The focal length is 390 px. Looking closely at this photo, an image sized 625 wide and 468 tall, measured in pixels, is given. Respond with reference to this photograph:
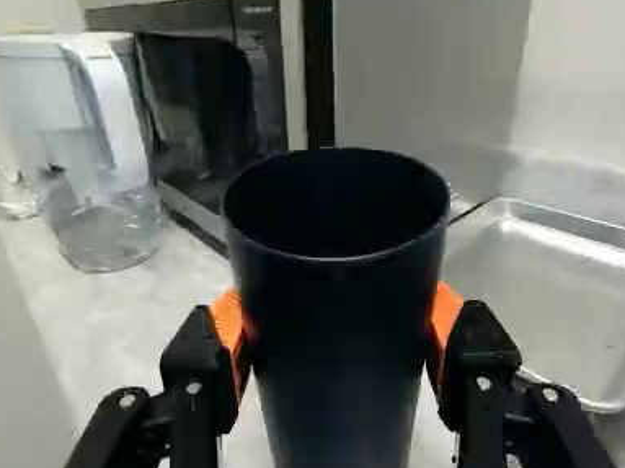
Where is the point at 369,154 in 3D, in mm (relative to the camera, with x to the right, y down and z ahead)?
(25, -35, 170)

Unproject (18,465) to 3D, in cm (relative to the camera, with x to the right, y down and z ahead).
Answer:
(-71.5, 56.5, 99.9)

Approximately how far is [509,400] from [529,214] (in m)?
0.508

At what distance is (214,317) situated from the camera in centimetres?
15.1

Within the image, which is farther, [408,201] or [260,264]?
[408,201]

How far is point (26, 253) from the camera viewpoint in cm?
55.3

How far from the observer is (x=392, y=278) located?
105mm

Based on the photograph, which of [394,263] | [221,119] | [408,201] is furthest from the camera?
[221,119]

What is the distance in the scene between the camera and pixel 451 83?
397 millimetres

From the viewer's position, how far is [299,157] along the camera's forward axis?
0.169m

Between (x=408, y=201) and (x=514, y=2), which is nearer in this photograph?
(x=408, y=201)

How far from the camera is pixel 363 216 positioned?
0.601 feet

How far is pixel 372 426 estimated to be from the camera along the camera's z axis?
14.2 centimetres

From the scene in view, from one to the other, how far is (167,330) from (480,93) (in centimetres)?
43.3

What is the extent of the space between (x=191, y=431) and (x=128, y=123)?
0.324m

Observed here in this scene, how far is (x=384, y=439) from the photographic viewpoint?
15.0 centimetres

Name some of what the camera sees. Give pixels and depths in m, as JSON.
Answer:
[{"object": "tray", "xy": [557, 291], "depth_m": 0.414}, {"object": "cup", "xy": [336, 367], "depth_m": 0.121}, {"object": "counter", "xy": [93, 318], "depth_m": 0.419}]

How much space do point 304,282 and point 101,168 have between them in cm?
39.2
